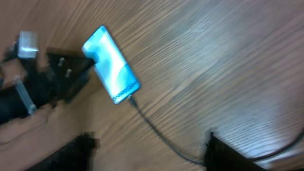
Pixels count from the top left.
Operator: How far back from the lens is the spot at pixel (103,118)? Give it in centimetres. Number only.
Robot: 36.6
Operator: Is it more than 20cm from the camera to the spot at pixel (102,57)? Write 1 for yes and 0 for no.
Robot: 1
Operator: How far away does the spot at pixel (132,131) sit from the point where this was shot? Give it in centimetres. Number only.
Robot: 34.0
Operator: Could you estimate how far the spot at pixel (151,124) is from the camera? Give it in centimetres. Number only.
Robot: 32.0
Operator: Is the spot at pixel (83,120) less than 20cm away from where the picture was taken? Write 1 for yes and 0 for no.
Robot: 0
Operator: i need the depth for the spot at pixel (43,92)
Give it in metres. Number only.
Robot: 0.240
